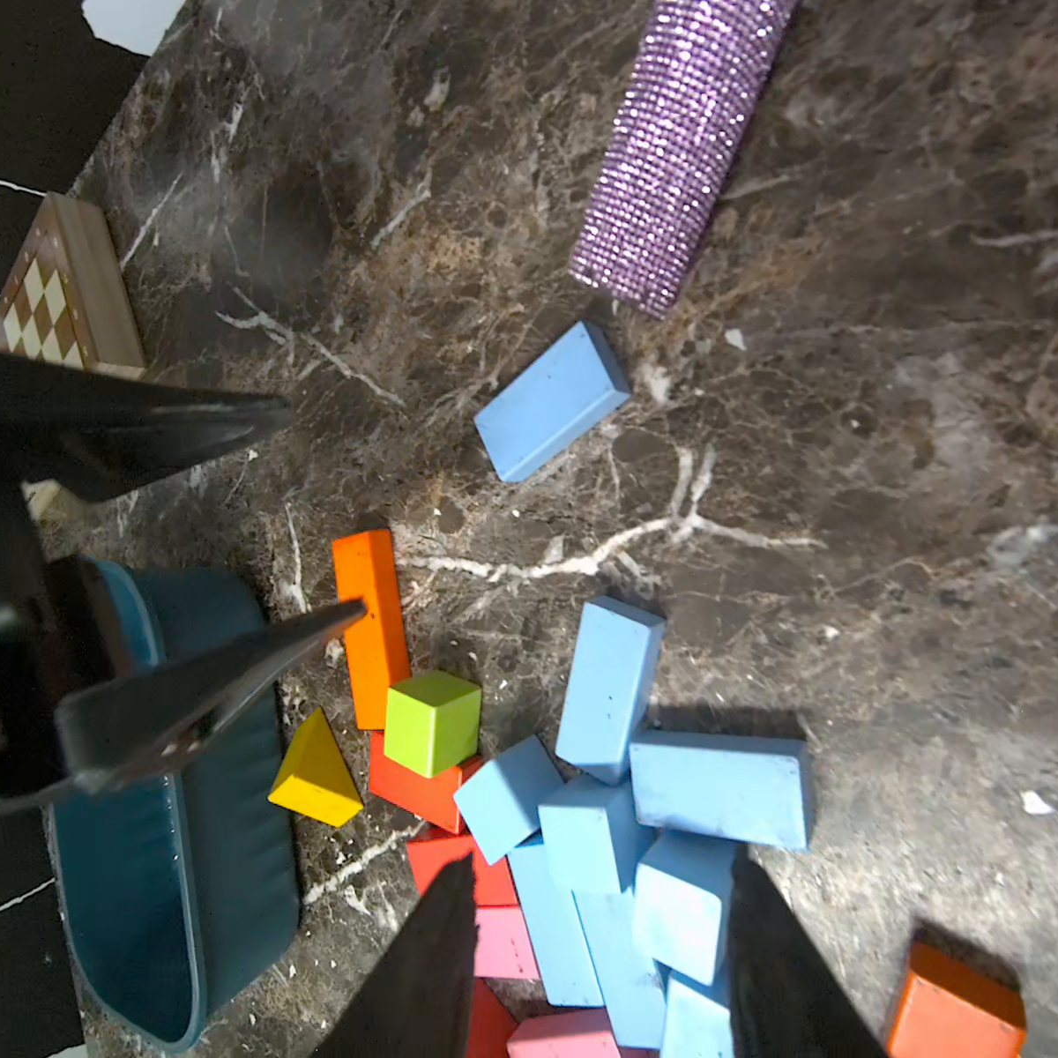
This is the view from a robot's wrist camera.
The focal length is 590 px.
Q1. If y counts upward from the bottom of the image, does max(y of the pink block at (506, 945), y of the blue brick at (711, 784)) equal the y of the pink block at (506, 945)?
A1. no

Q2. If the camera wanted to lean toward the blue brick at (711, 784), which way would it lean, right or left?
A2. right

Q3. If you're looking at the blue brick at (711, 784) in the image and want to look at the pink block at (506, 945) next, which way do you shift your gaze, left or right?
A3. left

